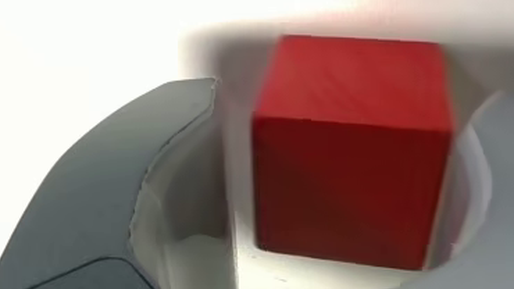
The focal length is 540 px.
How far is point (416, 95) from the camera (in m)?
0.112
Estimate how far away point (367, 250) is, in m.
0.118
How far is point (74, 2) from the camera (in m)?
0.151
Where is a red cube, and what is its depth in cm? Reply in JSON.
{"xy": [353, 163], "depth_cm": 10.9}
